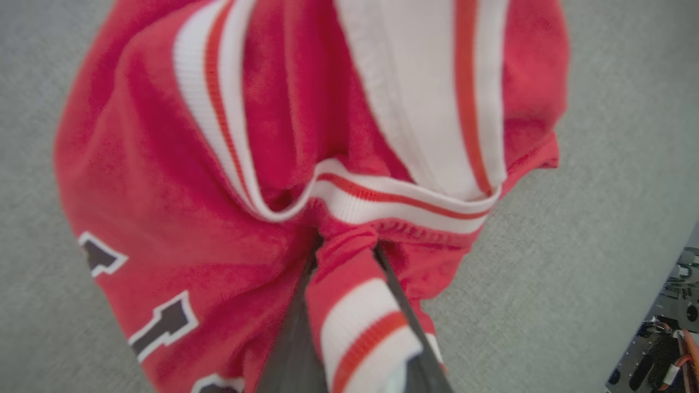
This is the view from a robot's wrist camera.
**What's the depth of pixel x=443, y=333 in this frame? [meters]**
Estimated at 0.120m.

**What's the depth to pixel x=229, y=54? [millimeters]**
Close to 60mm.

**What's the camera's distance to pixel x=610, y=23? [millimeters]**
I'd estimate 156mm.

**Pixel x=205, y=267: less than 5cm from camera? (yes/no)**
No.

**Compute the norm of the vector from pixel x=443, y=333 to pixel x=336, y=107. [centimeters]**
11.0cm or so.

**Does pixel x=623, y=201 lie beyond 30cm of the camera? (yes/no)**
No.

